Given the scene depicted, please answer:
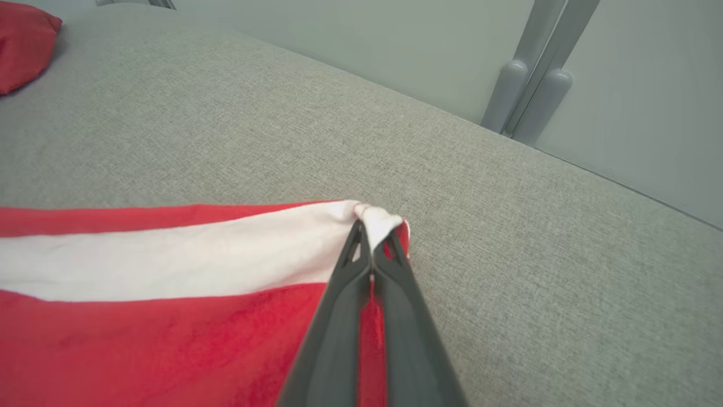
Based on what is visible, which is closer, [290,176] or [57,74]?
[290,176]

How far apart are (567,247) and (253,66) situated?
0.263 meters

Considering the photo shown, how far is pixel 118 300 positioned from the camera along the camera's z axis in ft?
0.422

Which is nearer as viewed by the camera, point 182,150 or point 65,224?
point 65,224

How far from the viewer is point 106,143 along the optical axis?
0.199 meters

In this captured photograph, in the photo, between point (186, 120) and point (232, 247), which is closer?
point (232, 247)

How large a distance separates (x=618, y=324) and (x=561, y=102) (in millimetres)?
343

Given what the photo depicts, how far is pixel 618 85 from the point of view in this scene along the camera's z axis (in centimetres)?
31.0

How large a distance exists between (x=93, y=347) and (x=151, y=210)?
74 millimetres

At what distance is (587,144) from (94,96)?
568 mm

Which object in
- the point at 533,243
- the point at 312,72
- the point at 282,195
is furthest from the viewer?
the point at 312,72

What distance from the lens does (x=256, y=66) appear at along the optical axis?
0.239 m

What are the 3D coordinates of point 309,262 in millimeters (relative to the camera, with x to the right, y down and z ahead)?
(-24, 28, 132)

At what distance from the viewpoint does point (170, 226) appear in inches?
5.99

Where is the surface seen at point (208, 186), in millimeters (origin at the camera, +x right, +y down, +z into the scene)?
(-94, -10, 171)

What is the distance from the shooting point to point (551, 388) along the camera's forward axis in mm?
108

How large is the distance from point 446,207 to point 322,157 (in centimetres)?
8.1

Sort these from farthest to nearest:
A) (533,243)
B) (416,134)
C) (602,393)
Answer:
(416,134)
(533,243)
(602,393)

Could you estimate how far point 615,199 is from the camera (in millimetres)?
153

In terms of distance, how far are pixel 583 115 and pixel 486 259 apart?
0.347 meters

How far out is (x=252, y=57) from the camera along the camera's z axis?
9.74 inches

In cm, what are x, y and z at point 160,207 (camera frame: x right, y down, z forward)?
(-11.6, 0.3, 16.0)

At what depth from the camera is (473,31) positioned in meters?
0.347
